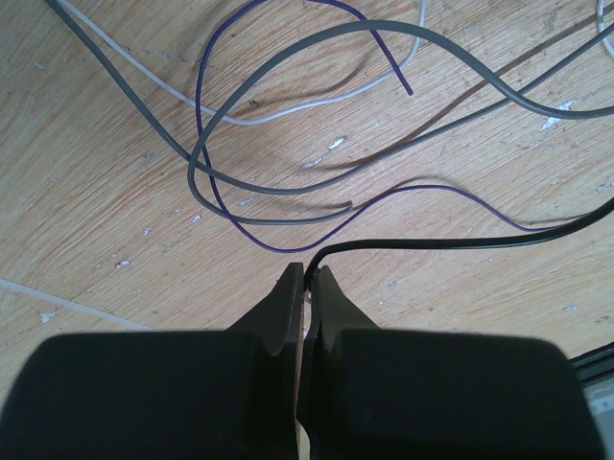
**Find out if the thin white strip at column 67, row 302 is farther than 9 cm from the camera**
yes

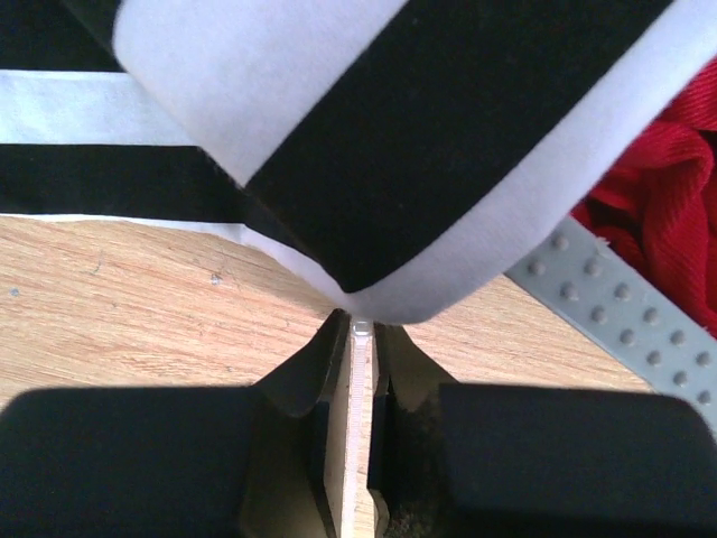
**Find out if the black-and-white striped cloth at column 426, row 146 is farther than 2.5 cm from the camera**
yes

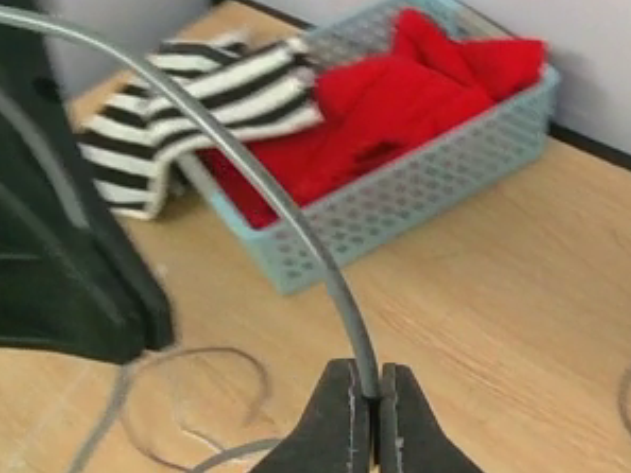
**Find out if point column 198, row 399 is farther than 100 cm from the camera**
no

